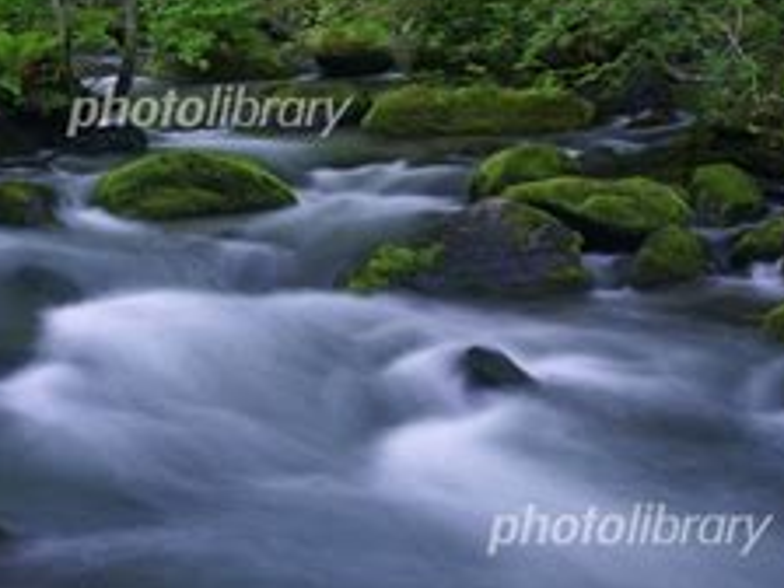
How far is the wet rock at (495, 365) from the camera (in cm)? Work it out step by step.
Endpoints: (459, 374), (529, 375)
Physical size ≈ 35.4 cm
Size in pixels = √((529 - 459)² + (375 - 374)²) = 70 px
Focal length ≈ 1370 px
Distance from the camera = focal length · physical size / size in pixels = 1370 · 35.4 / 70 = 692.8 cm
